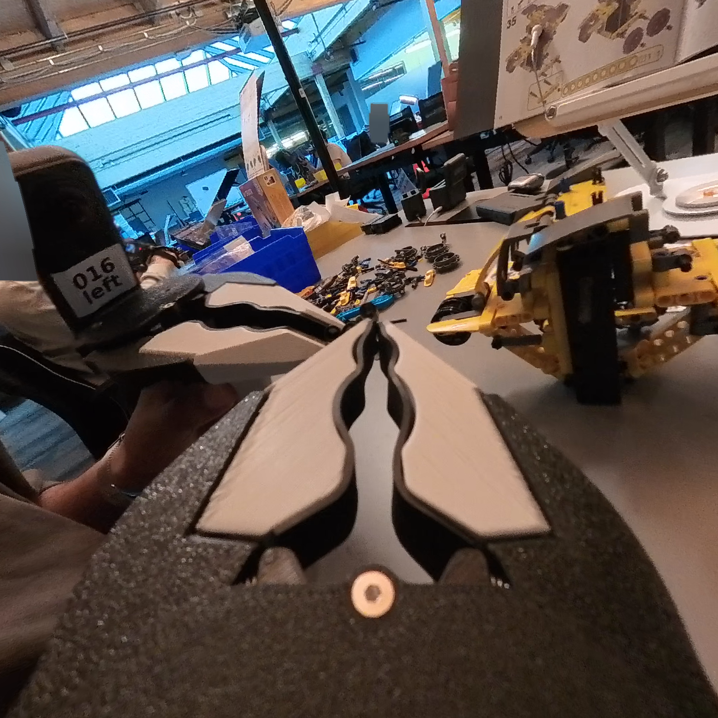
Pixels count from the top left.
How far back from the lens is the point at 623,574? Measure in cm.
5.6 cm or so.
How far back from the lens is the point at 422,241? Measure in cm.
The depth is 67.6 cm.
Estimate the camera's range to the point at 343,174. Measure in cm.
325.7 cm or so.
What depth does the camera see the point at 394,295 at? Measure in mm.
510 mm.
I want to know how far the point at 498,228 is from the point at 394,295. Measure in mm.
They're about 212 mm apart.
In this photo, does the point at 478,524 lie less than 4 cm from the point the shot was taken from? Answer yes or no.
no
